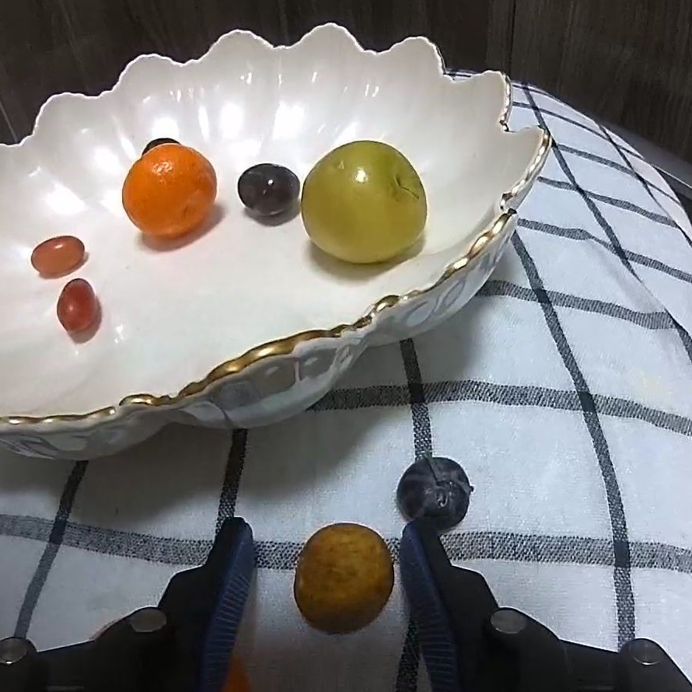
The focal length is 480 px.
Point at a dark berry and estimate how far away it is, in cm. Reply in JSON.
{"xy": [435, 492], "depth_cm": 12.7}
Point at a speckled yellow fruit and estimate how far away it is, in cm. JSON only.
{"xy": [344, 578], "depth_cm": 10.8}
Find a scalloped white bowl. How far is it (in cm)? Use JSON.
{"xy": [25, 216], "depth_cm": 21.6}
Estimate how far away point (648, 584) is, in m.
0.111
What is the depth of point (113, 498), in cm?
14.8
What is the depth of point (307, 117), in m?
0.242
